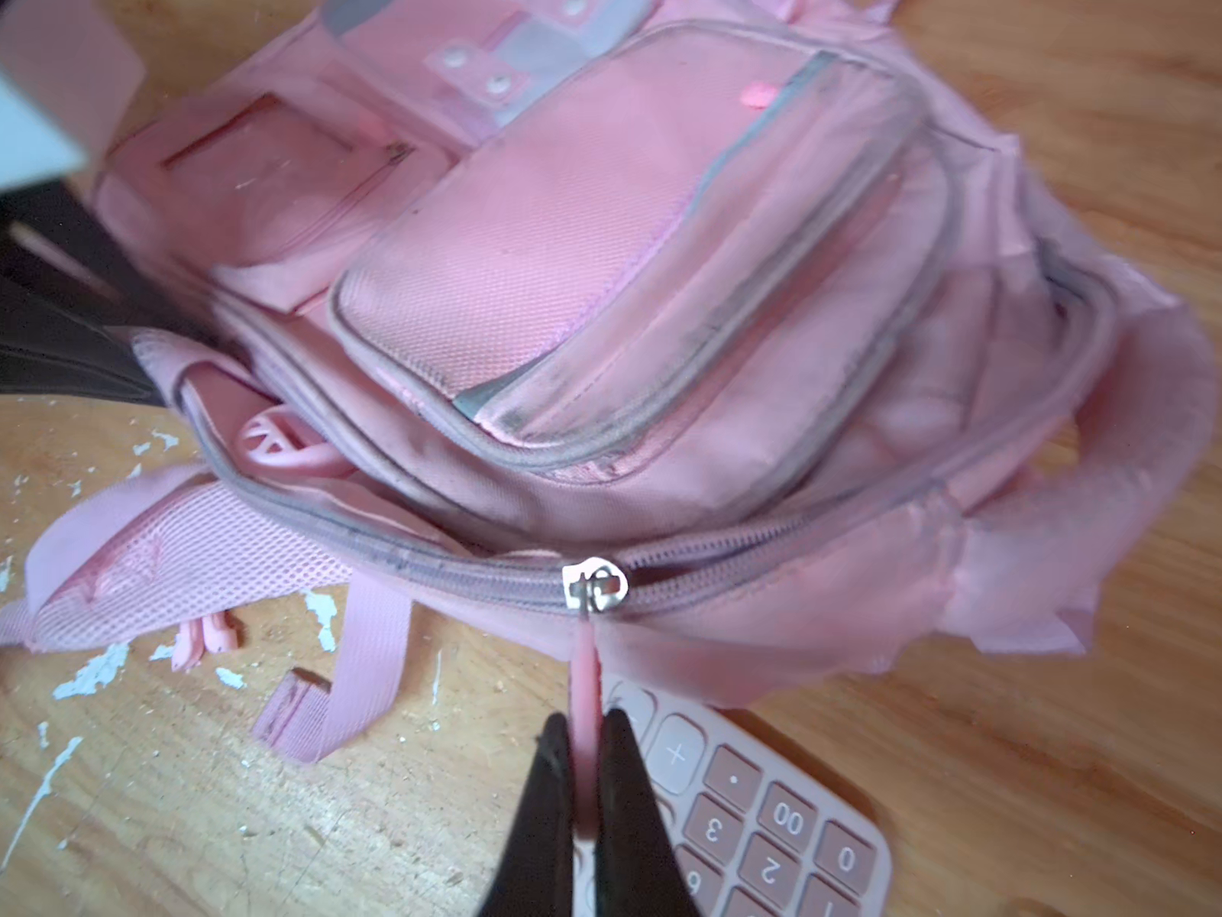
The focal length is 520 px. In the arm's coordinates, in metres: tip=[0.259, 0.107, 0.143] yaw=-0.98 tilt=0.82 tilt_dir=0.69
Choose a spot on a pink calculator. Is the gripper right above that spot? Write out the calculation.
Pink calculator: at (766, 818)
Spot straight below the gripper: (612, 685)
Offset right in the image ≈ 0.055 m
Offset up in the image ≈ -0.042 m
Image right, in the arm's axes = (cos(yaw), sin(yaw)) = (cos(-0.98), sin(-0.98)) = (0.557, -0.830)
Image up, in the arm's axes = (-sin(yaw), cos(yaw)) = (0.830, 0.557)
Move = offset right · image right + offset up · image up = 0.055 · (0.557, -0.830) + (-0.042) · (0.830, 0.557) = (-0.004, -0.069) m
Target = tip + move = (0.259, 0.107) + (-0.004, -0.069) = (0.255, 0.038) m
Distance to move = √((-0.004)² + (-0.069)²) = 0.069 m
Lined up (within 0.02 m)? 0.069 ≥ 0.02, so no
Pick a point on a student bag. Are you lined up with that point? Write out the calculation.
Student bag: at (585, 262)
Spot straight below the gripper: (612, 685)
Offset right in the image ≈ -0.001 m
Offset up in the image ≈ 0.124 m
Image right, in the arm's axes = (cos(yaw), sin(yaw)) = (cos(-0.98), sin(-0.98)) = (0.557, -0.830)
Image up, in the arm's axes = (-sin(yaw), cos(yaw)) = (0.830, 0.557)
Move = offset right · image right + offset up · image up = -0.001 · (0.557, -0.830) + 0.124 · (0.830, 0.557) = (0.102, 0.070) m
Target = tip + move = (0.259, 0.107) + (0.102, 0.070) = (0.361, 0.177) m
Distance to move = √(0.102² + 0.070²) = 0.124 m
Lined up (within 0.02 m)? 0.124 ≥ 0.02, so no
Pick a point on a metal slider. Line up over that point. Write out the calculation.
Metal slider: at (594, 587)
Spot straight below the gripper: (612, 685)
Offset right in the image ≈ 0.002 m
Offset up in the image ≈ 0.026 m
Image right, in the arm's axes = (cos(yaw), sin(yaw)) = (cos(-0.98), sin(-0.98)) = (0.557, -0.830)
Image up, in the arm's axes = (-sin(yaw), cos(yaw)) = (0.830, 0.557)
Move = offset right · image right + offset up · image up = 0.002 · (0.557, -0.830) + 0.026 · (0.830, 0.557) = (0.023, 0.013) m
Target = tip + move = (0.259, 0.107) + (0.023, 0.013) = (0.282, 0.120) m
Distance to move = √(0.023² + 0.013²) = 0.026 m
Lined up already (within 0.02 m)? 0.026 ≥ 0.02, so no
